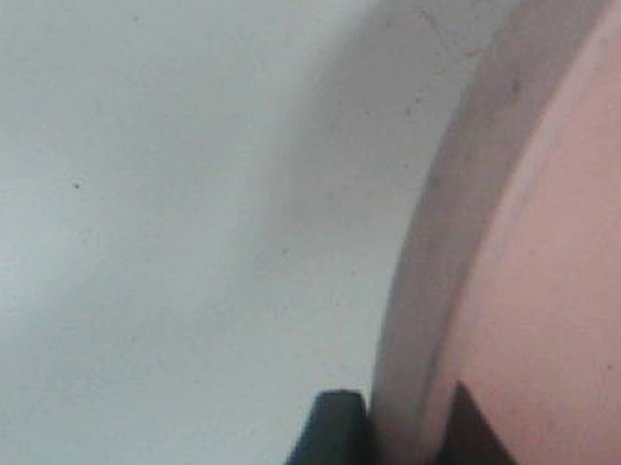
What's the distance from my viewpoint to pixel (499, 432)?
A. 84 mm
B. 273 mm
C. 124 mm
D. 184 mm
C
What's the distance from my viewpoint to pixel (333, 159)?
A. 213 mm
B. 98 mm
A
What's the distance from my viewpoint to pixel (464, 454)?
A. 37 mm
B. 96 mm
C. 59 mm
B
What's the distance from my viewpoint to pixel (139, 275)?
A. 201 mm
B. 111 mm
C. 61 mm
A
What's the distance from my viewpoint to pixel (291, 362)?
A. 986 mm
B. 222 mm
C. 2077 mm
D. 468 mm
B
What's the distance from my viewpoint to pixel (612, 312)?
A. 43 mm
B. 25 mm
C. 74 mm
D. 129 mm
D
